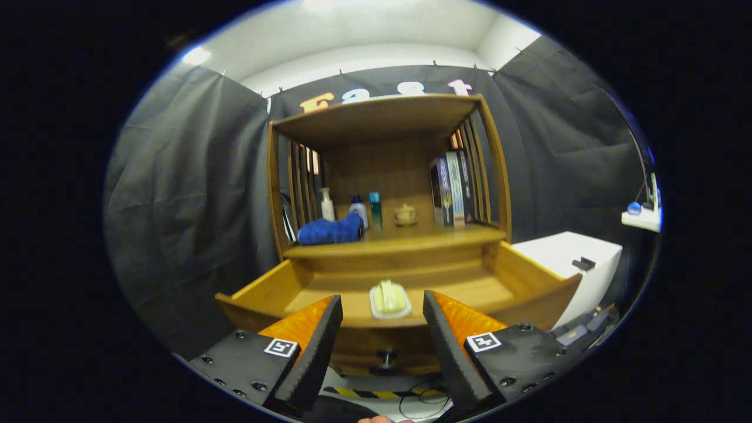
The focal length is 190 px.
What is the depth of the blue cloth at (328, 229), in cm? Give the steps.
Real span ≈ 18.7 cm
Endpoints: (298, 232), (363, 226)
Apparent span = √((363 − 298)² + (232 − 226)²) = 65 px
Distance = focal length × real span / apparent span = 190 × 18.7 / 65 = 54.7 cm
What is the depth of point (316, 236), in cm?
51.3
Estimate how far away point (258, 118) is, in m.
1.150
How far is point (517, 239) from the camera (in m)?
1.099
